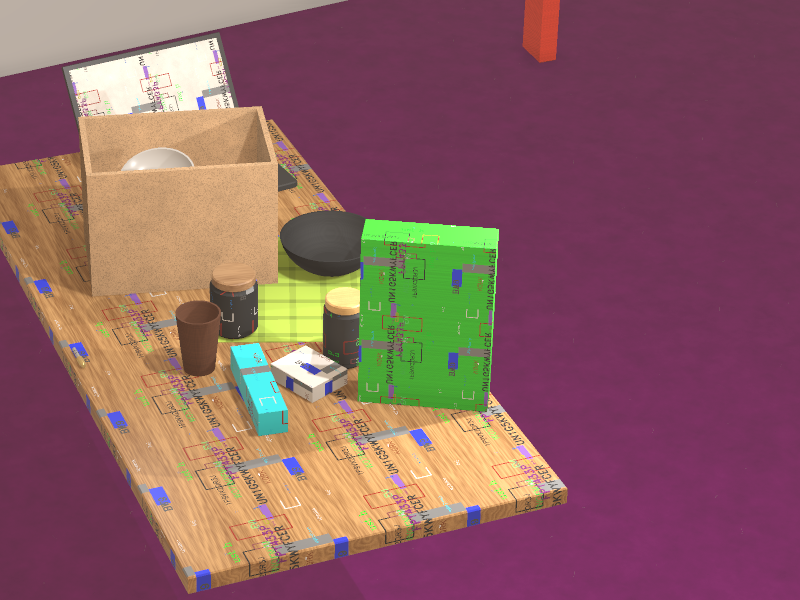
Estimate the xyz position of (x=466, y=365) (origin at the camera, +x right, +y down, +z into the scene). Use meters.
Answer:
(0.098, 0.097, 3.500)

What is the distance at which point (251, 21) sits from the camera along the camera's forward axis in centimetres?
646.7

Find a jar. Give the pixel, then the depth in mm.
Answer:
(235, 299), 3644 mm

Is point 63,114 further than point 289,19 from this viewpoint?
No

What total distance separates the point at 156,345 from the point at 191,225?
21.0 cm

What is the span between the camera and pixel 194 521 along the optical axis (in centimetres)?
329.3

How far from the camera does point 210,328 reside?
3.552 metres

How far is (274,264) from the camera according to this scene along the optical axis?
3814 mm

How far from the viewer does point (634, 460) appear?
4.769 m

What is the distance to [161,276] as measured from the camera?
3.788m

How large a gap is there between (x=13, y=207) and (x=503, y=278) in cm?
160.8

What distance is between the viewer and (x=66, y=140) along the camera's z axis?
5857mm

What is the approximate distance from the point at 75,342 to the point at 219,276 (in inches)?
9.77

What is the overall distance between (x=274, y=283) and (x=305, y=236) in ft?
0.407

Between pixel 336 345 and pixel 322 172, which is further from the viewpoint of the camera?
pixel 322 172

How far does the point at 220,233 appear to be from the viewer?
3.766 meters

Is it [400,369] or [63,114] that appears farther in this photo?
[63,114]

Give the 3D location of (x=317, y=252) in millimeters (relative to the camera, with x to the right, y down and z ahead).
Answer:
(-137, -79, 3911)
